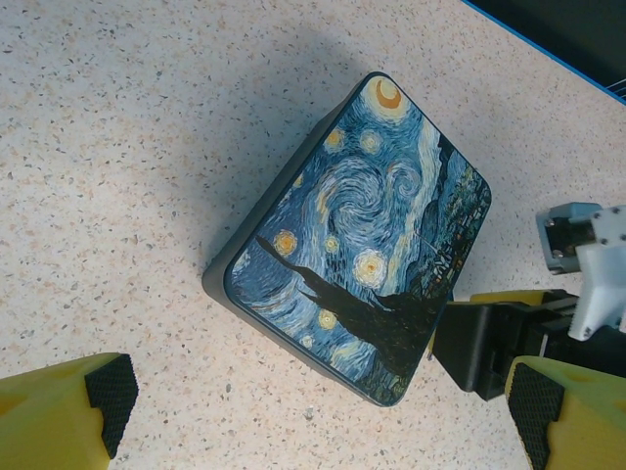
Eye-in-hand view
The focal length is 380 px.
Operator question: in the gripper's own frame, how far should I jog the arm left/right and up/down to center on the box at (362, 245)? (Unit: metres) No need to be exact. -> 0.03 metres to the right / 0.03 metres down
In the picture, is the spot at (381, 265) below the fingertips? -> no
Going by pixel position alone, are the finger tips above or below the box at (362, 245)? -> below
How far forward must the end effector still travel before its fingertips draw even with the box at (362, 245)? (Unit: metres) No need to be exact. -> ~0.13 metres
